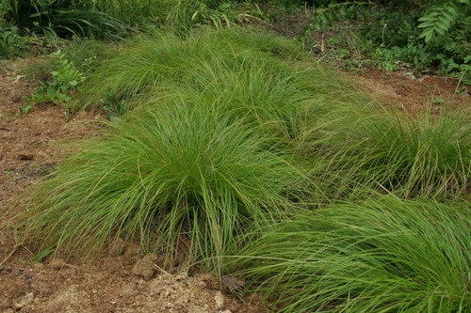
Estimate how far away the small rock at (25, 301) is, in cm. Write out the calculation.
Endpoints: (16, 308), (34, 293)
Physical size: about 10.4 cm
Size in pixels = sqrt((34 - 16)^2 + (308 - 293)^2) = 23 px
Focal length: about 440 px
Depth = focal length * physical size / size in pixels = 440 * 10.4 / 23 = 199.0 cm
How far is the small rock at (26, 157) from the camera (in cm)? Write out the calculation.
Endpoints: (17, 157), (33, 157)
Physical size: about 11.8 cm
Size in pixels = 33 - 17 = 16 px
Depth = focal length * physical size / size in pixels = 440 * 11.8 / 16 = 324.5 cm
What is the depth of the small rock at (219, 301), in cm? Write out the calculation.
Endpoints: (217, 291), (220, 309)
Physical size: about 8.8 cm
Size in pixels = sqrt((220 - 217)^2 + (309 - 291)^2) = 18 px
Depth = focal length * physical size / size in pixels = 440 * 8.8 / 18 = 215.1 cm
